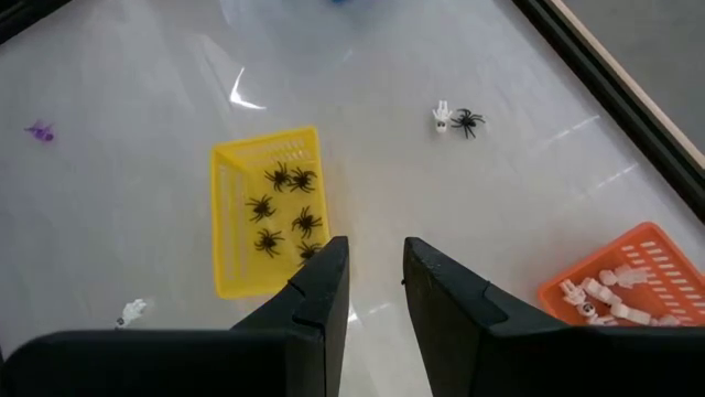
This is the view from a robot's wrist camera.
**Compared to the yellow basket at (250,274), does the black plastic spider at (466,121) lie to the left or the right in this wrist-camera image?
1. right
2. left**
1.

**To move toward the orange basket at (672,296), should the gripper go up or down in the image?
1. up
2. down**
2.

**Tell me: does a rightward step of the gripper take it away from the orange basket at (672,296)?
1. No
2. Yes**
1.

